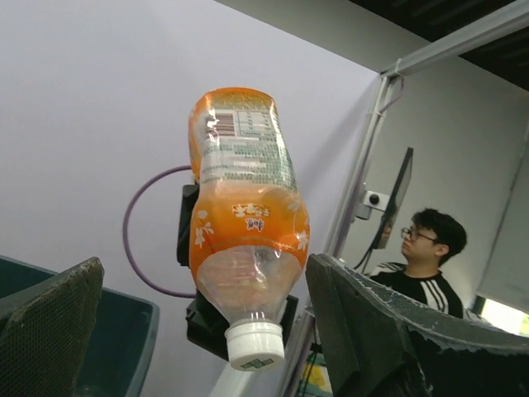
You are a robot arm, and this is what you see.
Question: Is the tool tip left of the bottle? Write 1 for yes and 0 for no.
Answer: 1

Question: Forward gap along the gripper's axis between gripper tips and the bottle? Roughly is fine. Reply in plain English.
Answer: The bottle: 0.04 metres.

